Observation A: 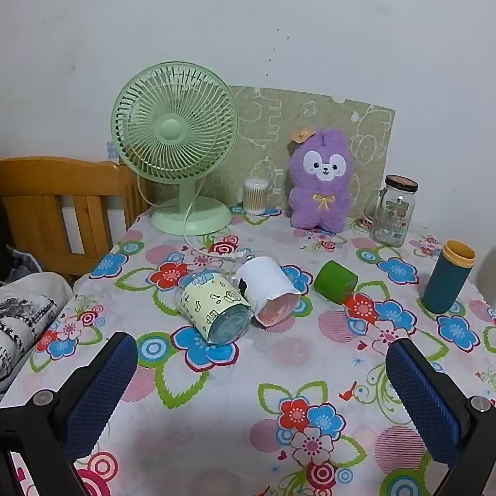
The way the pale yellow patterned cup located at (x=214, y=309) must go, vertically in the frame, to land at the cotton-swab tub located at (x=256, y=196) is up.
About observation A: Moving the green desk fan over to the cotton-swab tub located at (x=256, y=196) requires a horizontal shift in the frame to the right.
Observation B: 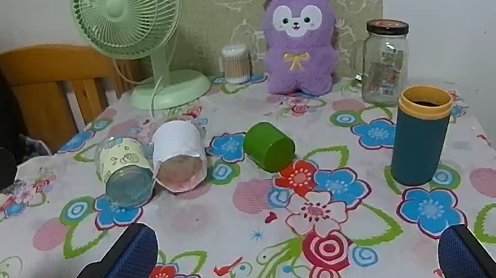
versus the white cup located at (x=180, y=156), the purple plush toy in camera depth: farther
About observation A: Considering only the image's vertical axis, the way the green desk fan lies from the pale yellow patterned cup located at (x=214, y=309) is up.
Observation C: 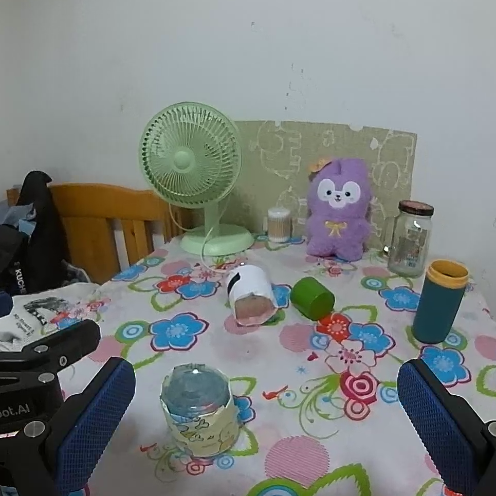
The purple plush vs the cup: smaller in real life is the cup.
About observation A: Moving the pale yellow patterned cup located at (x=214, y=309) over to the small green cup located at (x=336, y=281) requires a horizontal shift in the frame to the right.
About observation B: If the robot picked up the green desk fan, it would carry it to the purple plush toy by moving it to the right in the frame.
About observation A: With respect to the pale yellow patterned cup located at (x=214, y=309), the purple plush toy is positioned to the right in the frame.
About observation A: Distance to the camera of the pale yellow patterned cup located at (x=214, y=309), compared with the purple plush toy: closer.
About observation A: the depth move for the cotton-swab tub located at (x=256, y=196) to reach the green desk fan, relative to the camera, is closer
